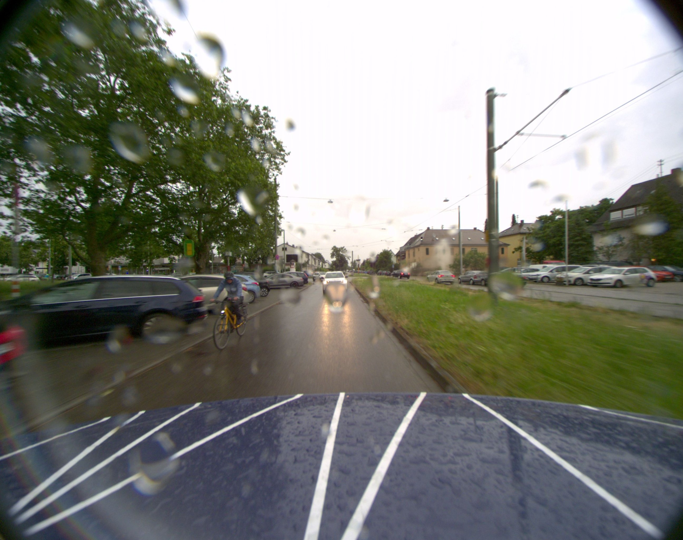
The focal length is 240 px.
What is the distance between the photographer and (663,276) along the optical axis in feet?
66.7

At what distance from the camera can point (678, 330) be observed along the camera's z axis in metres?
5.72

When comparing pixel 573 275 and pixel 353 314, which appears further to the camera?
pixel 573 275

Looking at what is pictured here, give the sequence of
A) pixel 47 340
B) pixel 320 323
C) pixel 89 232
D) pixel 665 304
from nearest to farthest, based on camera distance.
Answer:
pixel 47 340
pixel 320 323
pixel 665 304
pixel 89 232

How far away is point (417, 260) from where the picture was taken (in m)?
54.6

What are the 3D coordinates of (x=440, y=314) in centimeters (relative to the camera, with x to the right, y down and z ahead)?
(278, 118, 680)

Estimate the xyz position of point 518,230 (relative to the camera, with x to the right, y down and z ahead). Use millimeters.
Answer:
(41815, -9976, 57056)

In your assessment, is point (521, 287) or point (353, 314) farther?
point (521, 287)

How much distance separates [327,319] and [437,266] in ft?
161

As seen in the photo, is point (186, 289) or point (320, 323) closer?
point (186, 289)

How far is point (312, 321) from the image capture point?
8182mm

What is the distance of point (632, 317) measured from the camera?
7164mm

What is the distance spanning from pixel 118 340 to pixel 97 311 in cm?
75

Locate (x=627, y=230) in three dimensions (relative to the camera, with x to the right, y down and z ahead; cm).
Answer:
(3783, -568, 3193)

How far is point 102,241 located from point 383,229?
2285cm

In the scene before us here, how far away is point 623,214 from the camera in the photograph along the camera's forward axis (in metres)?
32.6

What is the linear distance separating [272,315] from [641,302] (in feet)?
57.6

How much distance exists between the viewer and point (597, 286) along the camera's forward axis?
18494 millimetres

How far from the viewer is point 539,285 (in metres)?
20.8

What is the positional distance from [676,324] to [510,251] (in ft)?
209

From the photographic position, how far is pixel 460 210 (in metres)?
39.5

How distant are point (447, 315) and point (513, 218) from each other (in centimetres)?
8523

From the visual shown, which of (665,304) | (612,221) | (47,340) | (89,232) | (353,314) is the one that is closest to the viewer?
(47,340)
